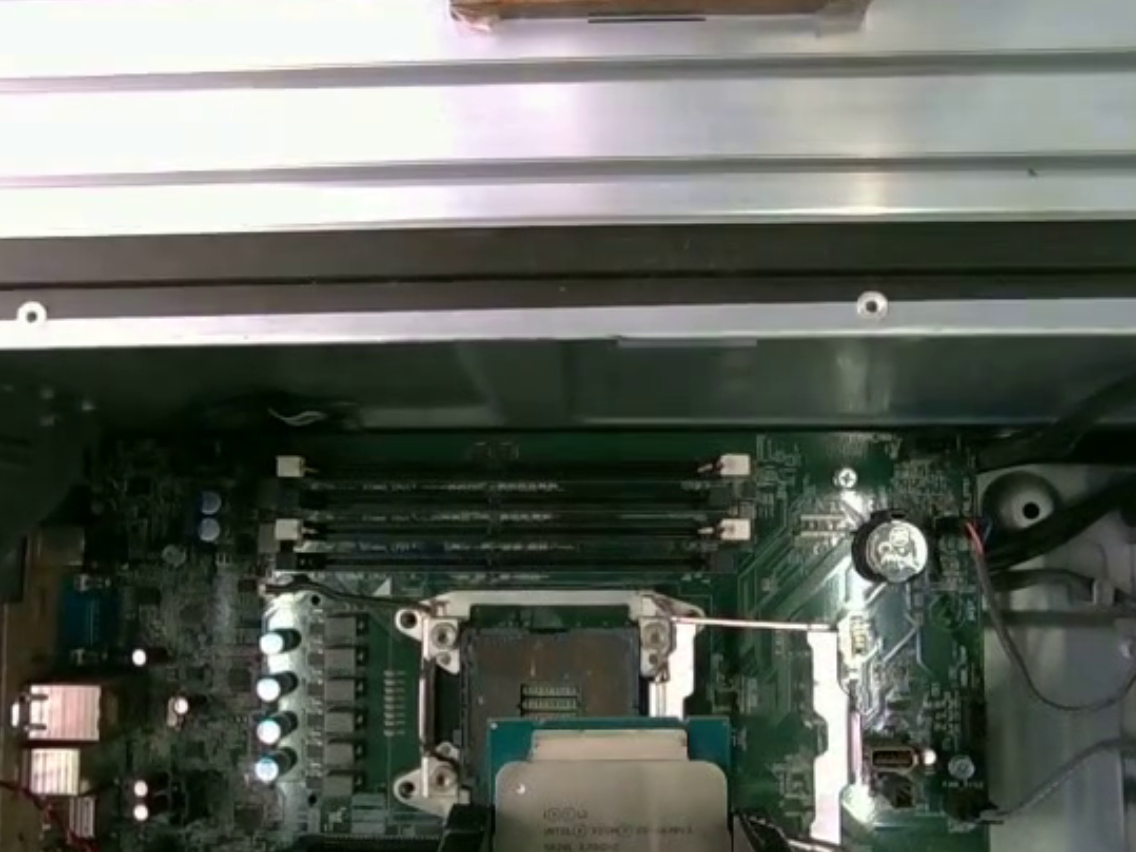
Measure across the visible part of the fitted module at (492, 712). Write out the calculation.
Real size ≈ 28.2 cm
Opposite edges: (93, 711), (981, 715)
Size in pixels = √((981 - 93)² + (715 - 711)²) = 888 px
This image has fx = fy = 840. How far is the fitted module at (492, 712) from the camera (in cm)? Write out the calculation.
Distance from the camera = focal length · real size / size in pixels = 840 · 28.2 / 888 = 26.7 cm
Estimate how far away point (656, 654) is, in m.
0.271
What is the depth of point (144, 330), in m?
0.137
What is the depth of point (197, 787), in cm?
27.9
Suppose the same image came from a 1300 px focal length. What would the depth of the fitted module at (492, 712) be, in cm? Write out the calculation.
Distance from the camera = focal length · real size / size in pixels = 1300 · 28.2 / 888 = 41.3 cm
